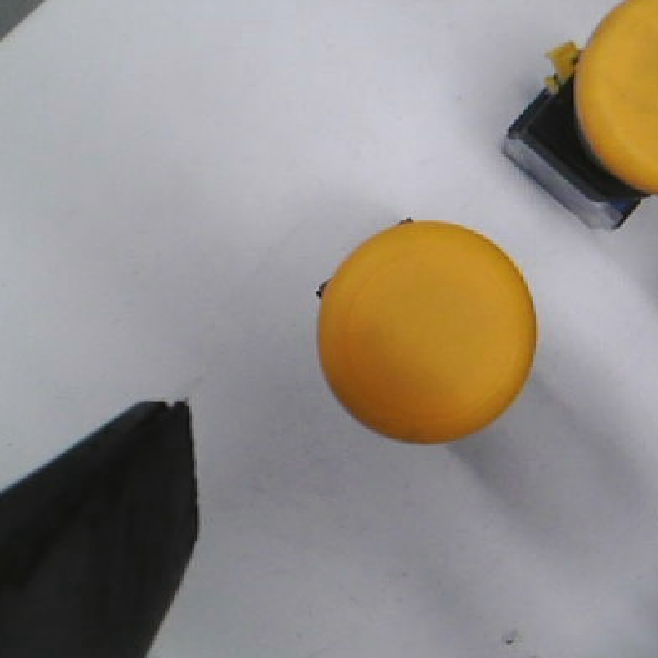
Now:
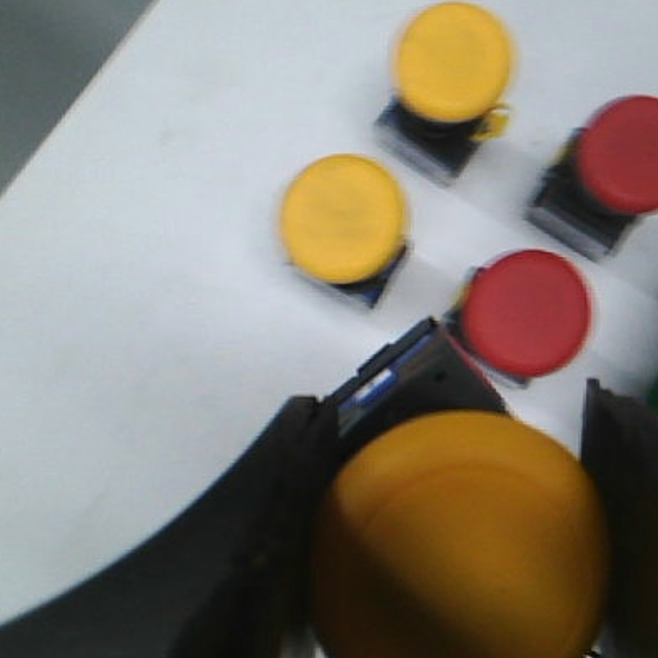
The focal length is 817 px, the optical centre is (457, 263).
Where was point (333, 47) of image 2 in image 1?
out of view
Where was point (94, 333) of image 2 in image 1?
[219, 160]
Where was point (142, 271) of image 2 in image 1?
[299, 91]
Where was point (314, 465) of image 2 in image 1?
on the gripper
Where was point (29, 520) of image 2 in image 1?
[88, 390]
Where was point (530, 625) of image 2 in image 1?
out of view
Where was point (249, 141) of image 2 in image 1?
out of view
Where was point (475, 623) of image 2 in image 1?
out of view
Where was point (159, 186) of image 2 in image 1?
out of view
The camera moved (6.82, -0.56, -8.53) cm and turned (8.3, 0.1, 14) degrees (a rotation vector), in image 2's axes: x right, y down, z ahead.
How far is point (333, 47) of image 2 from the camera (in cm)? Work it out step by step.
Same point in image 1: out of view, so can't triangulate
Depth ≈ 32.5 cm
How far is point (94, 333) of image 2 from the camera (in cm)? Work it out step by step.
Same point in image 1: (219, 160)
Lens distortion: small
With the camera's turn undone = (219, 160) rotated by (-8.3, -0.1, -14) degrees = (215, 338)
Parallax in x = 215 − 94 = 121 px
Pixels from centre = 215 − 457 = -242 px
Depth = (focal length × move right − pixels from centre × move ahead) ÷ parallax = (817 × 6.82 − (-242) × (-8.53)) ÷ 121 = (5571.94 − 2064.26) ÷ 121 = 3507.68 ÷ 121 = 29.0 cm
